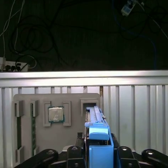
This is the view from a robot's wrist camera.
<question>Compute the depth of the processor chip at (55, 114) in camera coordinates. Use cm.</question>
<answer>about 32.5cm</answer>
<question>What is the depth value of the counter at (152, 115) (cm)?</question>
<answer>about 35.6cm</answer>
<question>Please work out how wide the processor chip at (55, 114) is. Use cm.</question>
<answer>about 3.6cm</answer>
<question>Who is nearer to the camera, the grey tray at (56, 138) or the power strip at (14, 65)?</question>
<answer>the grey tray</answer>
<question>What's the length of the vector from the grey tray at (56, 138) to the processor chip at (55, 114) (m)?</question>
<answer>about 0.062m</answer>
